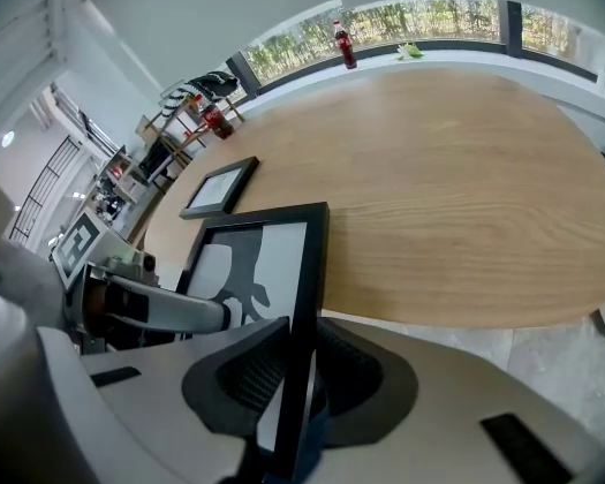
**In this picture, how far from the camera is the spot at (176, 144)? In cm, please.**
approx. 153.6 cm

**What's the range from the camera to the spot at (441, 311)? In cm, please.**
approx. 8.4 cm

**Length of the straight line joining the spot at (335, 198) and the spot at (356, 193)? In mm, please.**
approx. 20 mm

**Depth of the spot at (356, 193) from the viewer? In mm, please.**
approx. 153 mm

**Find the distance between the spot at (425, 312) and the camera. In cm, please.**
approx. 8.8 cm

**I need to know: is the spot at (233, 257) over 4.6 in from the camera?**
yes

